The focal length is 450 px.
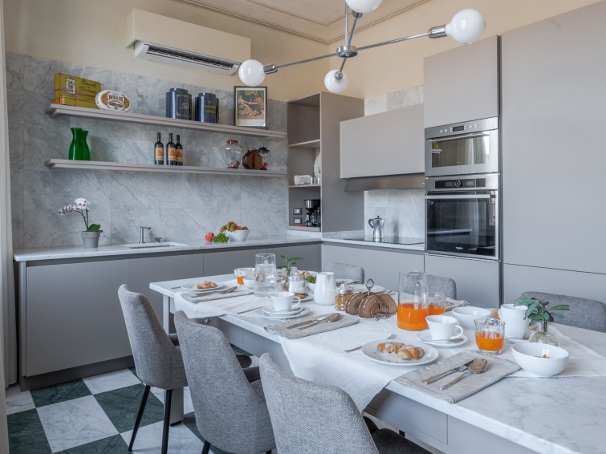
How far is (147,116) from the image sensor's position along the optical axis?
370 centimetres

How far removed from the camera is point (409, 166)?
149 inches

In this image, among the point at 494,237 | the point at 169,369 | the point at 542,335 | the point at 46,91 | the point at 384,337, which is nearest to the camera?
the point at 542,335

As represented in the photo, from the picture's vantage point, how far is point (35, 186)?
351 cm

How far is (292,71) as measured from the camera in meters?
4.93

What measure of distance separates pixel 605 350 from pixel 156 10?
13.8ft

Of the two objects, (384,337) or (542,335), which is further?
(384,337)

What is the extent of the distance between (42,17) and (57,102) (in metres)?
0.70

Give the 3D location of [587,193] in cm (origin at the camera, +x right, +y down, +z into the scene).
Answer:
(162, -19, 249)

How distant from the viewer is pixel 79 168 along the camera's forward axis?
363 cm

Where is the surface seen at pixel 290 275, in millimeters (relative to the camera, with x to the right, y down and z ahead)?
(-61, 241, 2270)

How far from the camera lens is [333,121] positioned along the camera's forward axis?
4.52 metres

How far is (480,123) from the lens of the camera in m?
3.02

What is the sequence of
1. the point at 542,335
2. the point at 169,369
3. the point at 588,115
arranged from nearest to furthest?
1. the point at 542,335
2. the point at 169,369
3. the point at 588,115

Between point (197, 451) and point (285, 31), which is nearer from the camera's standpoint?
point (197, 451)

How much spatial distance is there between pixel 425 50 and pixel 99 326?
354 centimetres

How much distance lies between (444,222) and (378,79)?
6.63 feet

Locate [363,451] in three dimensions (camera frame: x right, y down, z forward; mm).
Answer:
(121, 448, 906)

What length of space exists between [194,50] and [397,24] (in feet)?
6.50

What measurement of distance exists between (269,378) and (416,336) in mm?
631

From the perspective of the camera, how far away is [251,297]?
2.16 metres

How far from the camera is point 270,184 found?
15.9 feet

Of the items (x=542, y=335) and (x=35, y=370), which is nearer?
(x=542, y=335)
